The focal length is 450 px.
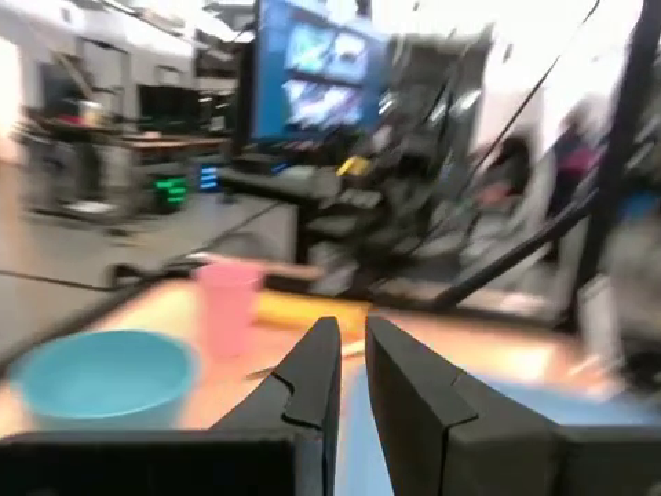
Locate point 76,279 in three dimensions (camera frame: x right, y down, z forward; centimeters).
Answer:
(-175.8, 21.4, 296.7)

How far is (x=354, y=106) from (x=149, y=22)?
14.460ft

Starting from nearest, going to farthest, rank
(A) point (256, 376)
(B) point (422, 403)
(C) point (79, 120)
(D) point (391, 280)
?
(B) point (422, 403) → (A) point (256, 376) → (D) point (391, 280) → (C) point (79, 120)

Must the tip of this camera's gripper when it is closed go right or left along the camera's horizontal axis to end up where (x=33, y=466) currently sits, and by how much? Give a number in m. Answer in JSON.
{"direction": "left", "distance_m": 0.028}

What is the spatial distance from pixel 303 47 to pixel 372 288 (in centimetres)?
84.0

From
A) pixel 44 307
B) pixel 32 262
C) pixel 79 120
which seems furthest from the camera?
pixel 79 120

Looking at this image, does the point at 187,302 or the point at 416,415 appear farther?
the point at 187,302

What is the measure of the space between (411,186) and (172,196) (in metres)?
4.842

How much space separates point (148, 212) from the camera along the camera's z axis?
15.967 feet

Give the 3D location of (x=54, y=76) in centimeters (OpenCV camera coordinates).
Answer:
(-265.5, -164.8, 411.5)

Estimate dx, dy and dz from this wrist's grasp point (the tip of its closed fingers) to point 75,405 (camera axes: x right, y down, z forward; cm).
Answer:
(-24.4, 12.8, 29.1)

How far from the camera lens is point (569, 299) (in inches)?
29.94

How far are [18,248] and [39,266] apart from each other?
49.3 centimetres

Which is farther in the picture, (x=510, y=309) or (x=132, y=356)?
(x=510, y=309)

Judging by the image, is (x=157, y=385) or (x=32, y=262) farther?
(x=32, y=262)

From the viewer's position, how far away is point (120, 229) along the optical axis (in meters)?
4.268

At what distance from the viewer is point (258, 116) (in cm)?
122.7

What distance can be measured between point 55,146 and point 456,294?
474.3 cm

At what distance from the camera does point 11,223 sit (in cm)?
401.1

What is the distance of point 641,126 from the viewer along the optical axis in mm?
681

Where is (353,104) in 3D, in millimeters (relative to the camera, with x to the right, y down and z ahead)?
(79, -519, 1619)

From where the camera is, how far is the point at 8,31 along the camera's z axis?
4.324 m

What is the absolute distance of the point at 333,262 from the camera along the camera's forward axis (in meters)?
0.905

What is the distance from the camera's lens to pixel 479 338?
0.730m

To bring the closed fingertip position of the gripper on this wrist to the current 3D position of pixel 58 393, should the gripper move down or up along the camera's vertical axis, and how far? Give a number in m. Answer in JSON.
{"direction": "down", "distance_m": 0.114}

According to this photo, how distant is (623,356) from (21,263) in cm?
359.0

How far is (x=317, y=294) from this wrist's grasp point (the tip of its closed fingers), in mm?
697
